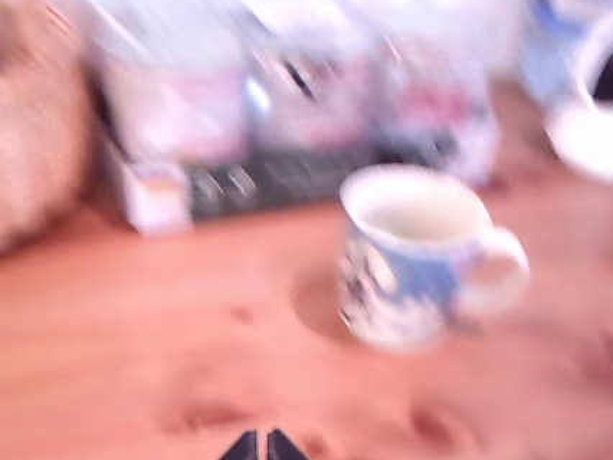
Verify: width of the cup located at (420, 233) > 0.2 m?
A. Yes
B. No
B
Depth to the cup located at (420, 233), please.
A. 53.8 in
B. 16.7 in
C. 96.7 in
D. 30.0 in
B
